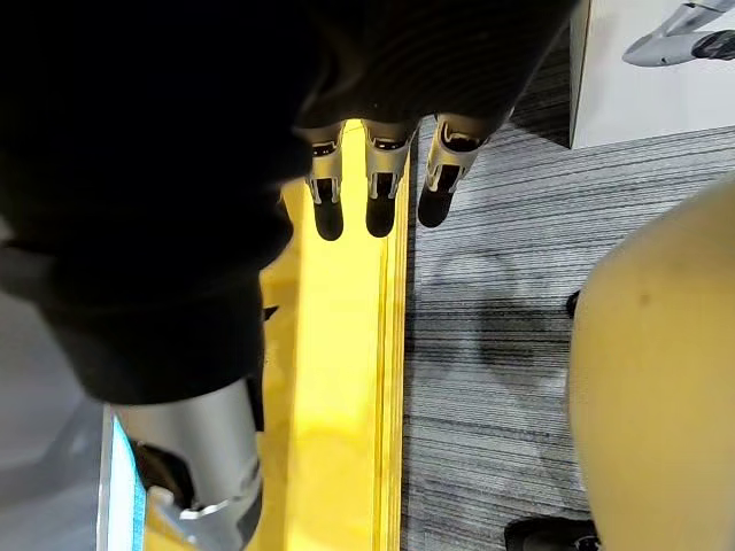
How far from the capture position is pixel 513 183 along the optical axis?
55.4 cm

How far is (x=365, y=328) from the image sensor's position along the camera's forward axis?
42.4 centimetres

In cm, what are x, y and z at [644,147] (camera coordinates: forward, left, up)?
(47.2, -40.0, 20.0)

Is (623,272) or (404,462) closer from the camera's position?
(623,272)

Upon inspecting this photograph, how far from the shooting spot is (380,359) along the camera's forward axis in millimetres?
425

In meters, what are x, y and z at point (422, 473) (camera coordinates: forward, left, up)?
(0.595, -0.113, -0.313)

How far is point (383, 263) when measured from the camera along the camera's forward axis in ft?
1.41

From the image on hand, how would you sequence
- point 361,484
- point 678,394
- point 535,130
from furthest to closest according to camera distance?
point 535,130 → point 361,484 → point 678,394

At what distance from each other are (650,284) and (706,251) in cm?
1.5

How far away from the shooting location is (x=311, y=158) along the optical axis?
2.43 inches

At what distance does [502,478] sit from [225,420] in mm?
589

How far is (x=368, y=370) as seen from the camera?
16.43 inches

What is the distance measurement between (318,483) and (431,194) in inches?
16.10

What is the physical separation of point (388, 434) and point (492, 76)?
1.403 ft

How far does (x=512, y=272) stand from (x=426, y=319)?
6.36 inches

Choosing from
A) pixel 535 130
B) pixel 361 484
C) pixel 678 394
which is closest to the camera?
pixel 678 394

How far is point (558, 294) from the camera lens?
0.51 m

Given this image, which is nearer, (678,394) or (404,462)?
(678,394)

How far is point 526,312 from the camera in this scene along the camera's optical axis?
53.6 cm

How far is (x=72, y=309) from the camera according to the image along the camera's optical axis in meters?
0.05

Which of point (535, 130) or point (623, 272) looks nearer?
point (623, 272)

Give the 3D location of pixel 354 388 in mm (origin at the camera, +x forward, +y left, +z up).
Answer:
(421, 2, -119)

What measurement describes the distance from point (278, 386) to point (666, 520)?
437 mm
